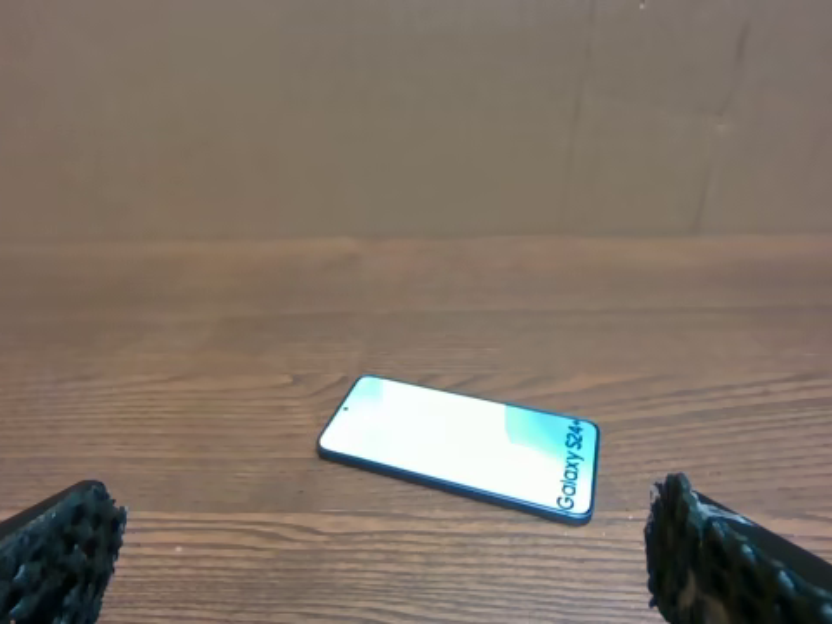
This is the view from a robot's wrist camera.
Operator: What forward advance puts the fingertips level with the phone at (503,453)? (Unit: meters) Number only.
Robot: 0.184
Operator: Tell me the sideways offset of the phone at (503,453) relative to the end effector. (Unit: meters)
Robot: right: 0.064
